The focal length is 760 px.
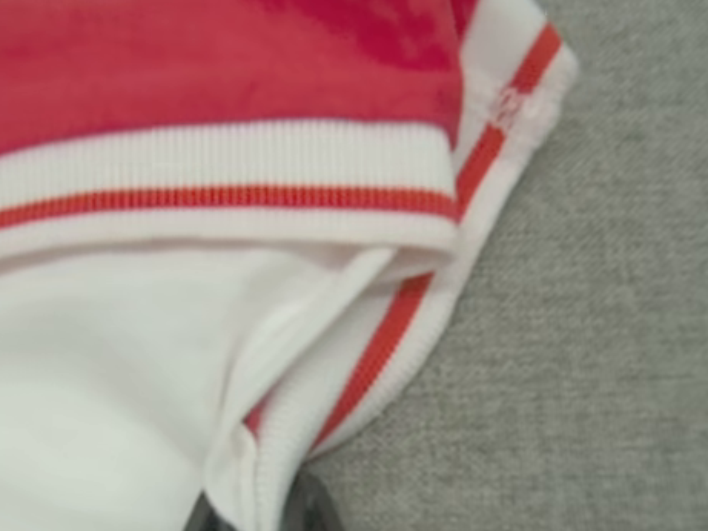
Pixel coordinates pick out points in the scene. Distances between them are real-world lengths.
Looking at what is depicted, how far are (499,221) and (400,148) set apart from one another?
0.02m

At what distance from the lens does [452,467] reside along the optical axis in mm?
96

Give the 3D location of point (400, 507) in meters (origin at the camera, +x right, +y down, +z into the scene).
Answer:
(0.006, 0.030, 0.093)

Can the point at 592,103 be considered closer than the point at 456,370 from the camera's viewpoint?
No

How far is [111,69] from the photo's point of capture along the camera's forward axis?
0.370 ft

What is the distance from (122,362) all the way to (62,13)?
6.1 cm

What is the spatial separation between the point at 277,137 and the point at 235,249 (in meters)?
0.02

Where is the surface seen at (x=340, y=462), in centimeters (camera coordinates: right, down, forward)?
(-0.2, 2.5, 9.5)

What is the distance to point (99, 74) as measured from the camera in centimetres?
11.2

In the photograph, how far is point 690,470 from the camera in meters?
0.10

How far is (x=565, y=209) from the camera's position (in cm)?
11.7

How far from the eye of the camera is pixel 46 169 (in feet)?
0.34

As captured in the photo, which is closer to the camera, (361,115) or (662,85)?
(361,115)

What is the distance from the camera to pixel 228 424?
0.09 meters

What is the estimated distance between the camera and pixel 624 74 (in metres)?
0.13

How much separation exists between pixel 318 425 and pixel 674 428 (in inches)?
1.76

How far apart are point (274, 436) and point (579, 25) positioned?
8.9cm

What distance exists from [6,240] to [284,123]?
41mm

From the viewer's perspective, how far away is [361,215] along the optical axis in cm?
9.9

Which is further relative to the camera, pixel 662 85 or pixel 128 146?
pixel 662 85

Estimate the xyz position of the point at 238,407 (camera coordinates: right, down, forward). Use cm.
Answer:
(-1.4, 1.7, 9.0)
